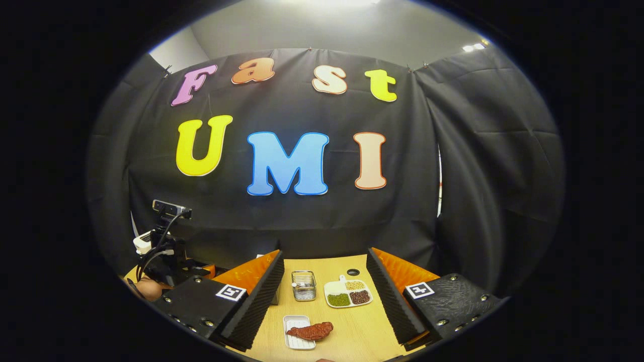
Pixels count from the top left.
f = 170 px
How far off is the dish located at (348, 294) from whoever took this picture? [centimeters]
41.4 cm
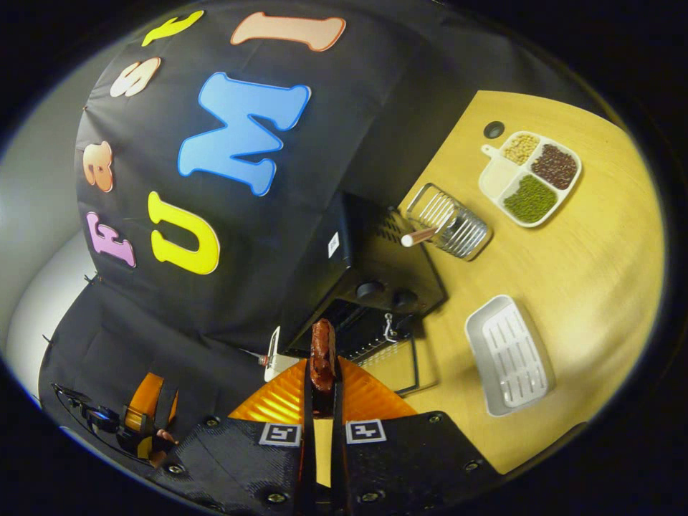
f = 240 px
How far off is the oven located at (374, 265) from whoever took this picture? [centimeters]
28.9 cm
